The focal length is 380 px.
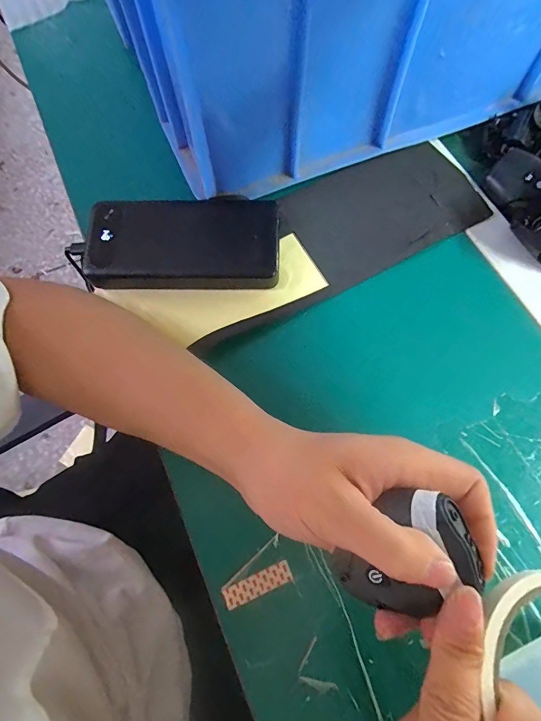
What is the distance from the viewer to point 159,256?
303 millimetres

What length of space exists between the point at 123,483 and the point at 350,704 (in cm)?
32.3

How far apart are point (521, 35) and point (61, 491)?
0.659 metres

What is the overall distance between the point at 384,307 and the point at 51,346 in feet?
0.788

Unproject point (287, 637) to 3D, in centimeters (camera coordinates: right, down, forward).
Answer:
(1.0, 17.0, 23.7)

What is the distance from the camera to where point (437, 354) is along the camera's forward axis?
0.961 ft

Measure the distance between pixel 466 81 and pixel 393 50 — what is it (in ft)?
0.348

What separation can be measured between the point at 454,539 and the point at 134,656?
347 mm

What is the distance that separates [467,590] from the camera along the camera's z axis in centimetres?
15.2

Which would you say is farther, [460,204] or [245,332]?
[460,204]

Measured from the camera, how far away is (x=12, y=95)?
171.1cm

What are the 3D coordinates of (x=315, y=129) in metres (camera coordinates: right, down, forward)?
(0.036, -0.186, 0.310)

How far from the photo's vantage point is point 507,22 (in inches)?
12.00

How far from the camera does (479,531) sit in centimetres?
17.6

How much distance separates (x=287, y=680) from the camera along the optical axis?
228 millimetres

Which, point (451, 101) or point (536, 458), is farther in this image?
point (451, 101)

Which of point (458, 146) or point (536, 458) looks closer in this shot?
point (536, 458)

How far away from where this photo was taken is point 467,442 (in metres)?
0.271

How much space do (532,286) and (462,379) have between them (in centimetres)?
10.5

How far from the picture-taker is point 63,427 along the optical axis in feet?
3.533

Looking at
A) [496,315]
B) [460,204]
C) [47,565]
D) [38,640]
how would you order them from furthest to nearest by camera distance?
[47,565] > [460,204] > [496,315] > [38,640]

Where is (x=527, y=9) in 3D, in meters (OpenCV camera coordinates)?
(0.202, -0.276, 0.303)

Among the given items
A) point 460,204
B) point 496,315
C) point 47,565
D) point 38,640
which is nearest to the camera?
point 38,640
